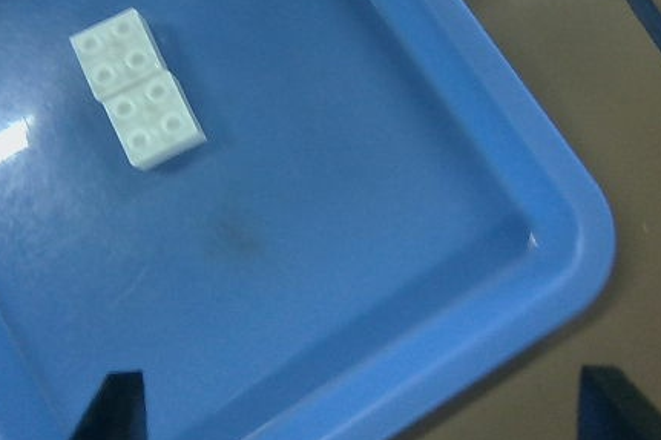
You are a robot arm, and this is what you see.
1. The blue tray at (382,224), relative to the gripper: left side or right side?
right
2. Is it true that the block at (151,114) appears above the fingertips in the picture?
yes
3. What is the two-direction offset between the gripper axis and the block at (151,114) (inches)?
left 3.1 in, then up 1.9 in
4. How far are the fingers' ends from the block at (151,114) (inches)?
approximately 7.0 in
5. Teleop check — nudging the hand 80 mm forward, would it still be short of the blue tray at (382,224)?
yes
